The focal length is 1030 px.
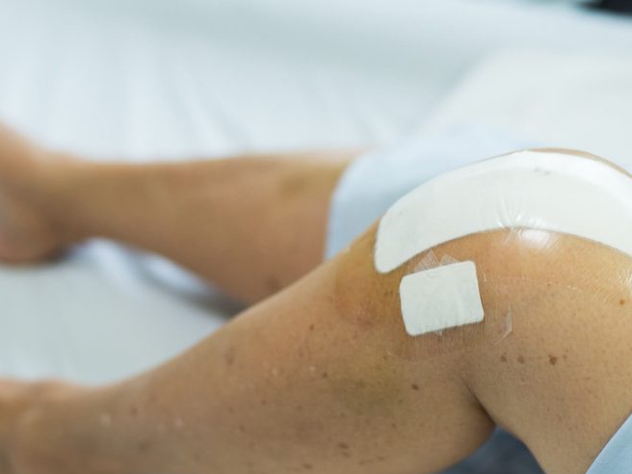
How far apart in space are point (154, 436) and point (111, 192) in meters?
0.37

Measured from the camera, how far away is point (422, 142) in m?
0.93

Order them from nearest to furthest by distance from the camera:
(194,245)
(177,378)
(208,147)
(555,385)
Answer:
(555,385)
(177,378)
(194,245)
(208,147)

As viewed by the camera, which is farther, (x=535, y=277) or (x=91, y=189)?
(x=91, y=189)

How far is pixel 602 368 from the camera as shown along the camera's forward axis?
62cm

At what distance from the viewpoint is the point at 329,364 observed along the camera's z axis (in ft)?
2.29

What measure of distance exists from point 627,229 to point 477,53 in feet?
2.62

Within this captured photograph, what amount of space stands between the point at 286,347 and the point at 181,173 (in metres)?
0.39

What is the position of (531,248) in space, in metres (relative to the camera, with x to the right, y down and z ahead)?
(0.13, 0.01, 0.65)

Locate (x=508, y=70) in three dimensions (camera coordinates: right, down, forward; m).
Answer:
(0.24, -0.21, 1.28)

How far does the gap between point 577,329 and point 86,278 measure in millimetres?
700

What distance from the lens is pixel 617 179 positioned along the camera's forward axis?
68 cm

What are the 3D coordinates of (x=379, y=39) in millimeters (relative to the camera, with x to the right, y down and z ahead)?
(87, -274, 1432)

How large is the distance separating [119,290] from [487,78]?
20.2 inches

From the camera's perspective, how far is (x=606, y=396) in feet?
2.03

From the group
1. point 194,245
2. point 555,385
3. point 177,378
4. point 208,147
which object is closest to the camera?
point 555,385

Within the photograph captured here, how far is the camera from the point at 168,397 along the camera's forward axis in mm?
800

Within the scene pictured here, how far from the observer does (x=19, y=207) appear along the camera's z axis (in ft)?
3.85

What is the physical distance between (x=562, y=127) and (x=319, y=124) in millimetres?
363

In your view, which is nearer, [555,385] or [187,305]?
[555,385]

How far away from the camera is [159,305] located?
1.13 meters

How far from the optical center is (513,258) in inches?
25.4

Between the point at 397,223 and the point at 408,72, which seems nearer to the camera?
the point at 397,223
